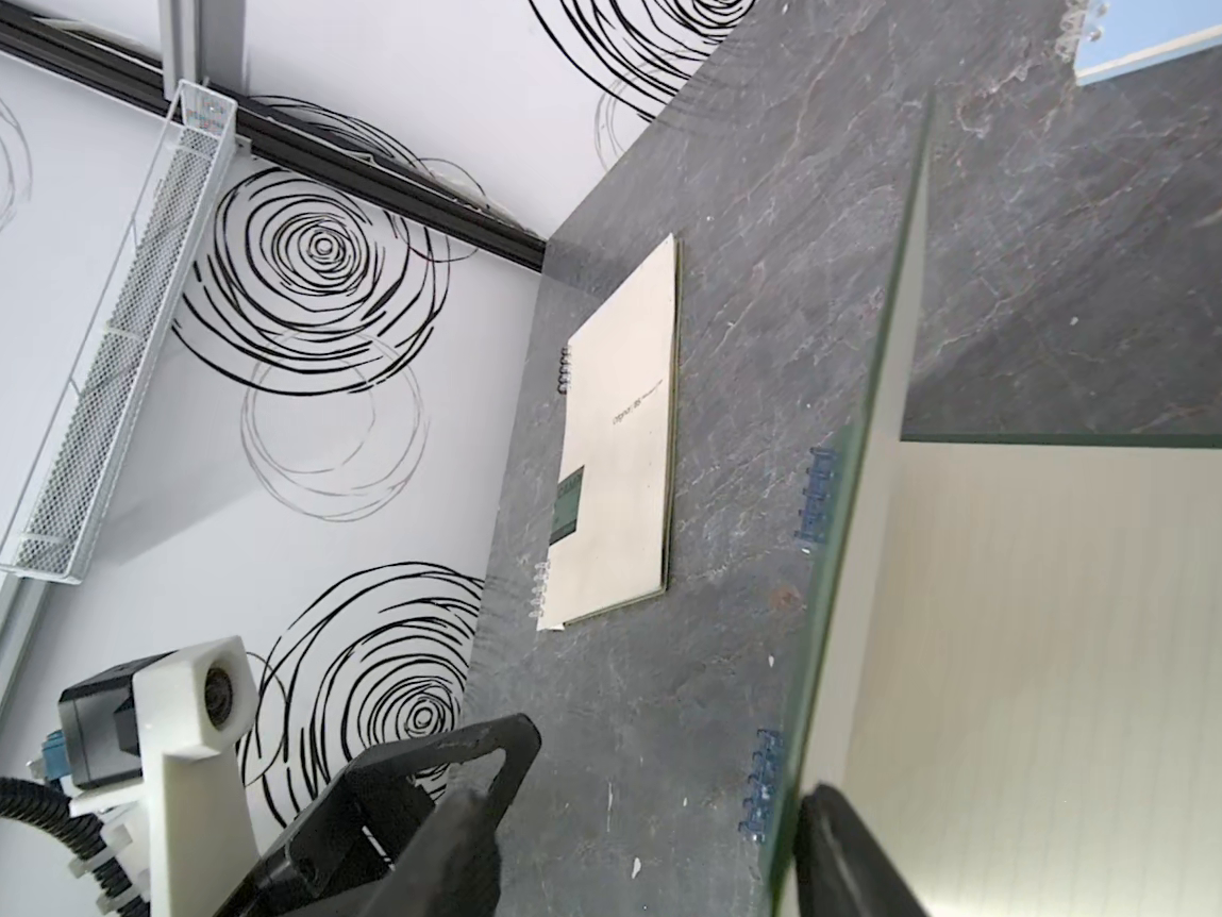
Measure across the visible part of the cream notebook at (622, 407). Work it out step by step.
True span ≈ 26.6 cm
Edge pixels: (601, 610), (637, 267)
Span in the image = sqrt((637 - 601)^2 + (610 - 267)^2) = 345 px
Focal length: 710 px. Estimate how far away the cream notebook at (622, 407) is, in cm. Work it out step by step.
Distance = focal length * true span / span in the image = 710 * 26.6 / 345 = 54.7 cm
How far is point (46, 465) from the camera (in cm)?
58.4
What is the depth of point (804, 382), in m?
0.384
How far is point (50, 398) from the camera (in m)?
0.668
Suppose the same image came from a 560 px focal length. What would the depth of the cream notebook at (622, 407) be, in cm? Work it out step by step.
Distance = focal length * true span / span in the image = 560 * 26.6 / 345 = 43.2 cm
